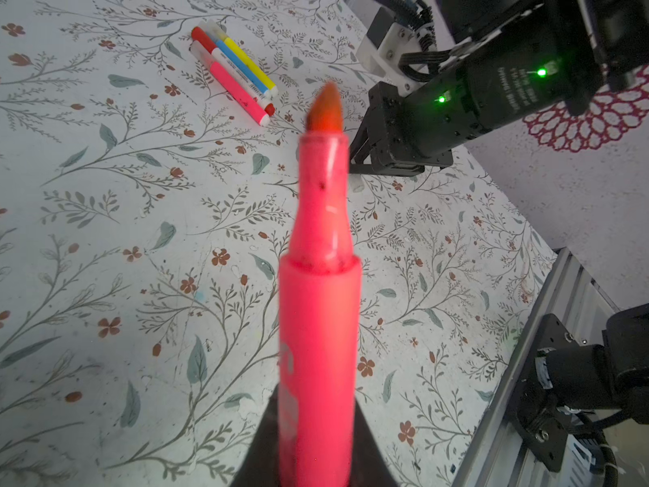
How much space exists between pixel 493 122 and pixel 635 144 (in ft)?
1.473

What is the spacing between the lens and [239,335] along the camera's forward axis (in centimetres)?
22.9

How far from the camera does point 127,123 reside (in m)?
0.264

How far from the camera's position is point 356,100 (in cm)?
46.8

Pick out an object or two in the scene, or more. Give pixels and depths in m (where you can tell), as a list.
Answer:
- slim pinkish-red marker pen (320,296)
- small red cap (268,108): 0.348 m

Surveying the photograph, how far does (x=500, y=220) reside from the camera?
501 millimetres

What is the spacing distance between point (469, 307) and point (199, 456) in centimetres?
33.5

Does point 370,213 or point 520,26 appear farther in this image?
point 370,213

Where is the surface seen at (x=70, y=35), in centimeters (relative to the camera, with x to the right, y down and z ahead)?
(-27.1, -20.8, 27.9)

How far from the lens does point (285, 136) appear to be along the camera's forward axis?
1.165 ft

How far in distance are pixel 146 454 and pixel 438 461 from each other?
24.4 centimetres

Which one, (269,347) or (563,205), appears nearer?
(269,347)

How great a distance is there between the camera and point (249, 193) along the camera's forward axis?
0.292 metres

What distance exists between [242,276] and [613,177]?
62.7 cm

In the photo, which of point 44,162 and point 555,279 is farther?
point 555,279

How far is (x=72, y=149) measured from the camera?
0.759 ft

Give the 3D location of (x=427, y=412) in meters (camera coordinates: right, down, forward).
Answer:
(0.101, 0.156, 0.275)

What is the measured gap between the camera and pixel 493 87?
0.191 meters
